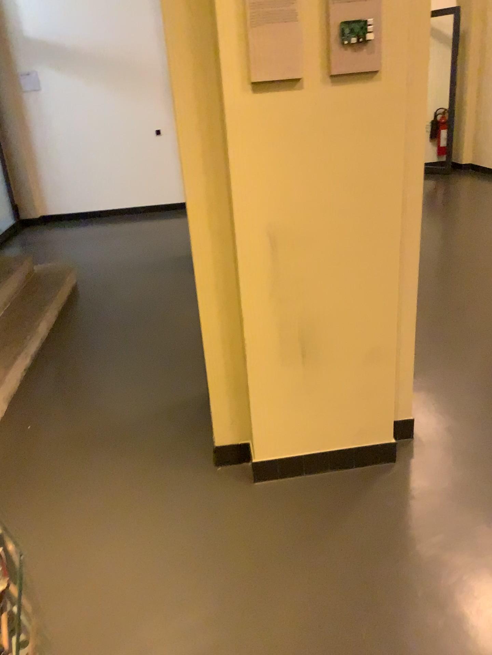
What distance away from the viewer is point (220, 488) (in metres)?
2.09

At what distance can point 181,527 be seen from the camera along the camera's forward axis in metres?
1.91

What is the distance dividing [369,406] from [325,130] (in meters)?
1.02

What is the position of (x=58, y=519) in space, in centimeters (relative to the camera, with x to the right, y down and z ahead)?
(-68, 73, 199)

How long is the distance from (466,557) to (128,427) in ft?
4.95

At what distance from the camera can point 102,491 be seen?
2.12 metres

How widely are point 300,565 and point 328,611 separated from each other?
0.59 feet

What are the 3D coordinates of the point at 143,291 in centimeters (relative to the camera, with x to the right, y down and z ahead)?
(-79, -22, 424)

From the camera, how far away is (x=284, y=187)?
169cm

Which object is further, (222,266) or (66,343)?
(66,343)

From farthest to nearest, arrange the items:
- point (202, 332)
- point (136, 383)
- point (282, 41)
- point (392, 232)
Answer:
1. point (136, 383)
2. point (202, 332)
3. point (392, 232)
4. point (282, 41)

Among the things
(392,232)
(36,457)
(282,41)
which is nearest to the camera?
(282,41)

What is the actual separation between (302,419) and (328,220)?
74 cm

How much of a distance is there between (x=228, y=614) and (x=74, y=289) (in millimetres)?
3248

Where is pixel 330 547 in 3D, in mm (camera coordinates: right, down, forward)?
(278, 737, 1768)

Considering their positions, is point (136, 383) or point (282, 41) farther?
point (136, 383)

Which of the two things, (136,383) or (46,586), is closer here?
(46,586)

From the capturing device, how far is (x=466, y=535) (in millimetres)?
1779

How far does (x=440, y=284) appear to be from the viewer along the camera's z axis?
13.1 feet

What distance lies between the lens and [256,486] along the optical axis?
208 centimetres

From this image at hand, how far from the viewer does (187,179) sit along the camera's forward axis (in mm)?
1886

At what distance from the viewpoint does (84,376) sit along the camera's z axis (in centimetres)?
303

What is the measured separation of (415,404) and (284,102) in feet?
5.22
